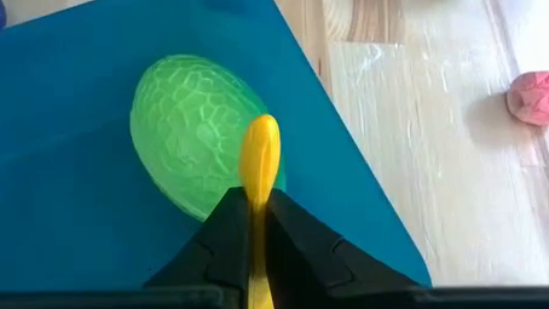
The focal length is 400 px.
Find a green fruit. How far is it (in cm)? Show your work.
Position in the image: (197, 107)
Opposite edges: (149, 172), (240, 80)
Apparent span = sqrt((240 - 149)**2 + (172 - 80)**2) = 129 px
Actual span ~ 4.6 cm
Depth = focal length * actual span / apparent span = 400 * 4.6 / 129 = 14.3 cm
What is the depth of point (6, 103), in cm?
14.2
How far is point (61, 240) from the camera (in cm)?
15.9
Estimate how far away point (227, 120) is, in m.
0.130
